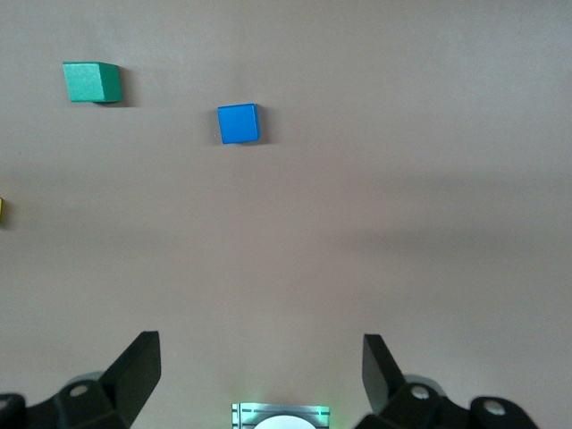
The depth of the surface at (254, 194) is 55 centimetres.
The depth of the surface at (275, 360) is 65 centimetres.
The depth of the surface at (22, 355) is 65 centimetres.
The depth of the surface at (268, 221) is 56 centimetres.
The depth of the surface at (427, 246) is 57 centimetres.
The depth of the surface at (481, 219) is 55 centimetres.
